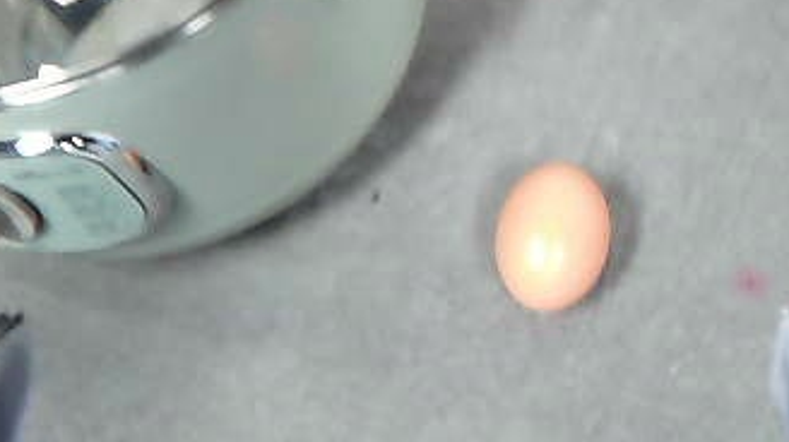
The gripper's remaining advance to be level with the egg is 0.248m.
